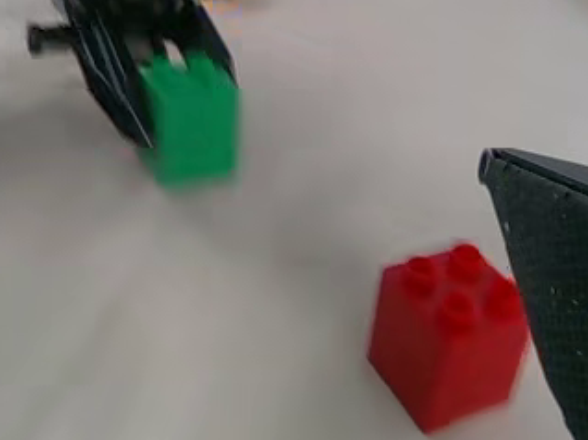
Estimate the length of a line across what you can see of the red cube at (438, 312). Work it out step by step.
Physical size ~ 4.9 cm
Edge pixels: (415, 256), (480, 413)
Size in the image = sqrt((480 - 415)**2 + (413 - 256)**2) = 170 px
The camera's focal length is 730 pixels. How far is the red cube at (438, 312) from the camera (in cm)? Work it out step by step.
Depth = focal length * physical size / size in the image = 730 * 4.9 / 170 = 21.0 cm
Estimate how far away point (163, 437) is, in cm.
21.0
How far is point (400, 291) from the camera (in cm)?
21.2
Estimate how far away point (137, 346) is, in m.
0.241
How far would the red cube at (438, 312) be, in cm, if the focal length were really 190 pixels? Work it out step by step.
Depth = focal length * physical size / size in the image = 190 * 4.9 / 170 = 5.5 cm
